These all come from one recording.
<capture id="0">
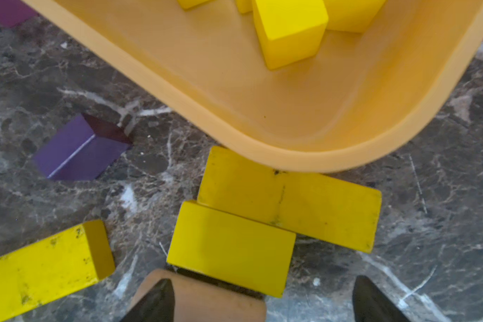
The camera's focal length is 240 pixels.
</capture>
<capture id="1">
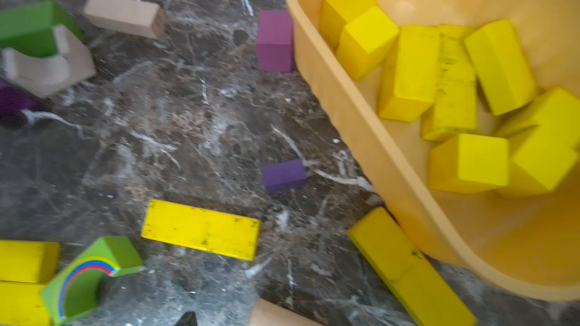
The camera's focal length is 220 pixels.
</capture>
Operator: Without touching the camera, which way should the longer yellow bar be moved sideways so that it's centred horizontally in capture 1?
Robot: right
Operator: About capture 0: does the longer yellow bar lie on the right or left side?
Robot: right
